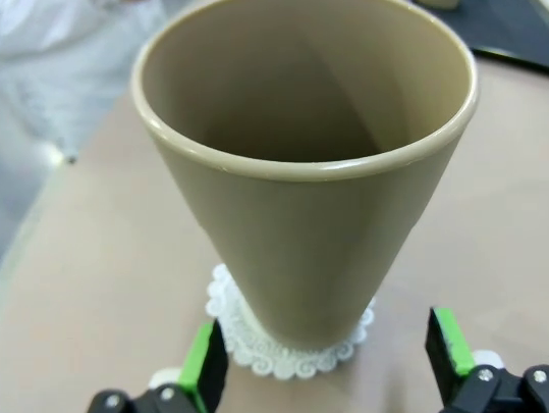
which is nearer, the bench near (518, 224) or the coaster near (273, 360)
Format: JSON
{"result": "coaster"}
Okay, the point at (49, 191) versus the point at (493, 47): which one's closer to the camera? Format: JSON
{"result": "point at (493, 47)"}
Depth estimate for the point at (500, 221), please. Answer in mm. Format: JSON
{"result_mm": 231}
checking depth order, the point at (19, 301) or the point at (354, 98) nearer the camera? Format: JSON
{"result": "point at (354, 98)"}
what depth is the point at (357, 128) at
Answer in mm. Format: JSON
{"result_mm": 144}
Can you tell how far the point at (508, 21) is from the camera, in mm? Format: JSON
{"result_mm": 414}
